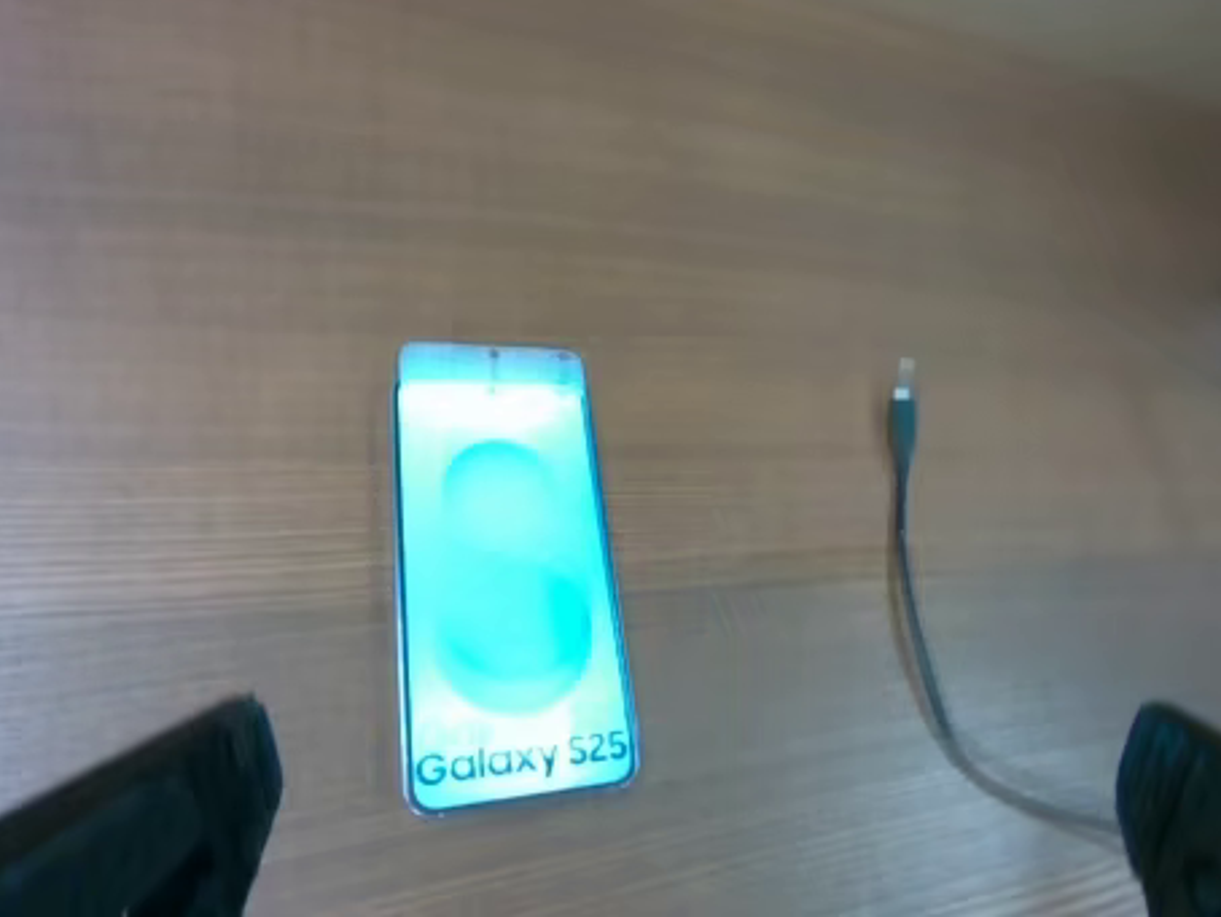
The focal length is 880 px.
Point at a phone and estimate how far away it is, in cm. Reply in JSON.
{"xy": [515, 687], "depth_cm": 27.0}
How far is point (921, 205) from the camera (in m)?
0.488
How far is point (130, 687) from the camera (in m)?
0.234
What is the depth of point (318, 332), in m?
0.305
